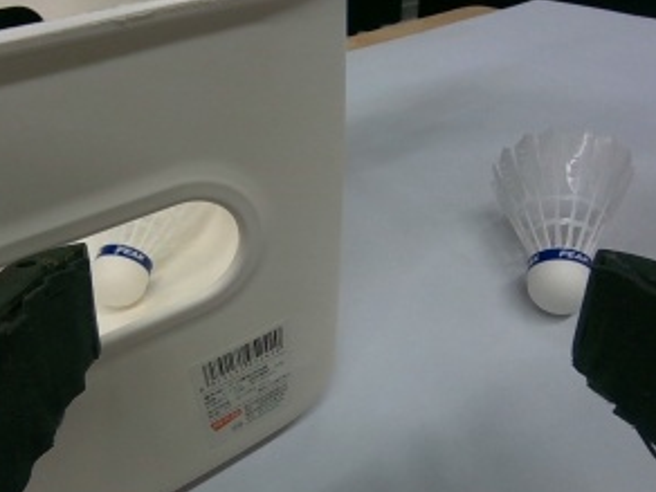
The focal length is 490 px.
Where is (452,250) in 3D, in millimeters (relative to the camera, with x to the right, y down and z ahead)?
(64, 2, 261)

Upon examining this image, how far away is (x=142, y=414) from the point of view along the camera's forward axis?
0.400ft

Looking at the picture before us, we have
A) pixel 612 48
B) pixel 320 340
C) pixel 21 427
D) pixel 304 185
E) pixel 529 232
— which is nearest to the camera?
pixel 21 427

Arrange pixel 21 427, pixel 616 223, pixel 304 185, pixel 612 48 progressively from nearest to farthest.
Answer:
pixel 21 427, pixel 304 185, pixel 616 223, pixel 612 48

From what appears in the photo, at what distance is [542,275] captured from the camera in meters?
0.215

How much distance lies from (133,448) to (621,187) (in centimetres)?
22.5

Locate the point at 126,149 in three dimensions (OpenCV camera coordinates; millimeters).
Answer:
(-36, -17, 85)

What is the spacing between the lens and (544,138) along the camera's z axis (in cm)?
23.5

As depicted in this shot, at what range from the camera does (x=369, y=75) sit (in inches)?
18.43

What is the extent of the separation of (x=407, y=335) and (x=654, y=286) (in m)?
0.150

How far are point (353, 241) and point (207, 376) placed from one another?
15.1 centimetres

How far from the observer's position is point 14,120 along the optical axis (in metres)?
0.071

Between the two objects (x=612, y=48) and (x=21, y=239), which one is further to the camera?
(x=612, y=48)

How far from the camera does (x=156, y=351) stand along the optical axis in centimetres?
11.4

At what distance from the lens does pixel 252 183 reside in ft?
0.352

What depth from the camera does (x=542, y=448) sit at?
174 mm

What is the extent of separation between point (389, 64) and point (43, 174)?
45.5 cm

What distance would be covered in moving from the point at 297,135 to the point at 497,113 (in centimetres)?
32.2

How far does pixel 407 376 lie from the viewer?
7.81 inches

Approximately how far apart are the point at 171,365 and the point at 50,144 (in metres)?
0.063

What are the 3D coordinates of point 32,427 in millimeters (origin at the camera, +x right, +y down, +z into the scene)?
(-42, 26, 66)

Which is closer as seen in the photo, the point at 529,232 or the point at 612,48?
the point at 529,232

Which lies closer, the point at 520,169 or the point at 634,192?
the point at 520,169
